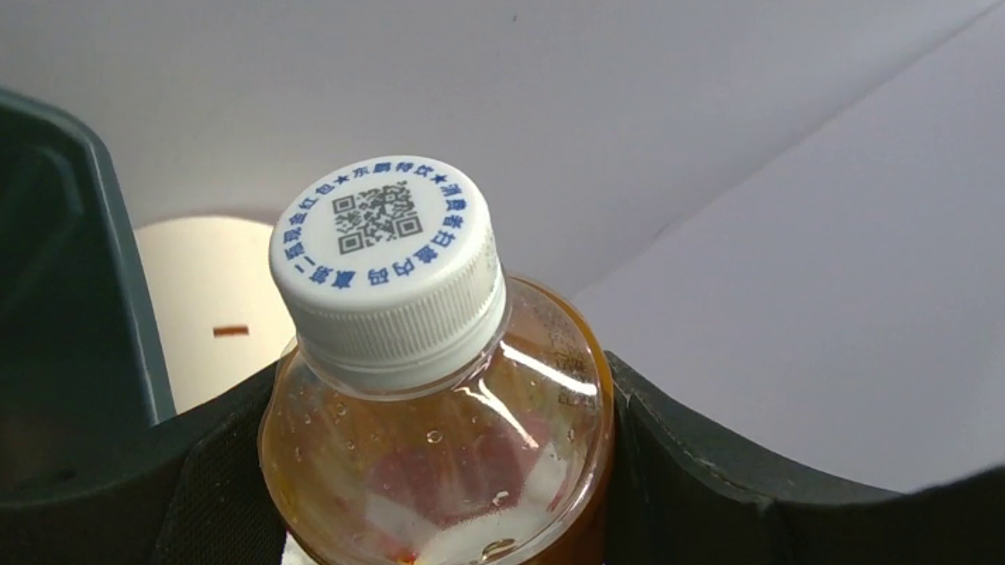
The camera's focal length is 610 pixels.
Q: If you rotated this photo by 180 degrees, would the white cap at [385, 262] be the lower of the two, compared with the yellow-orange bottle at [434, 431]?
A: Yes
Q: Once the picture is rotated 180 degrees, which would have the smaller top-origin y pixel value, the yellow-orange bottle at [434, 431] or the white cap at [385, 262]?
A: The yellow-orange bottle
